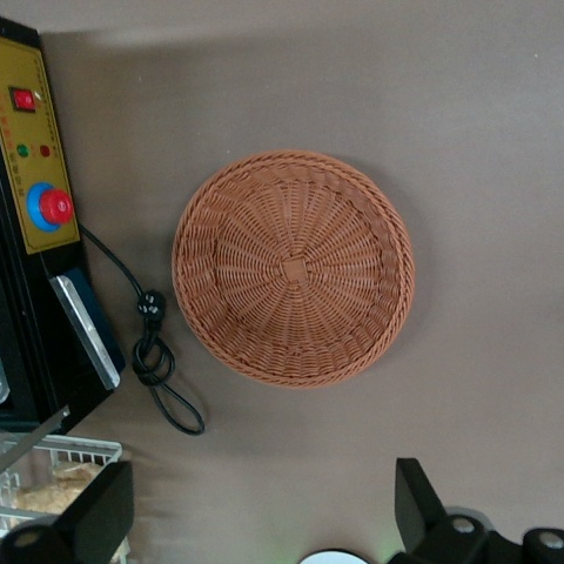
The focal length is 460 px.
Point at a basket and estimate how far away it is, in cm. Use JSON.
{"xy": [294, 270], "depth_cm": 59.0}
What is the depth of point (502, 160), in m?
0.537
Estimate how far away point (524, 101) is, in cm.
51.8
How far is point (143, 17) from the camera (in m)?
0.538
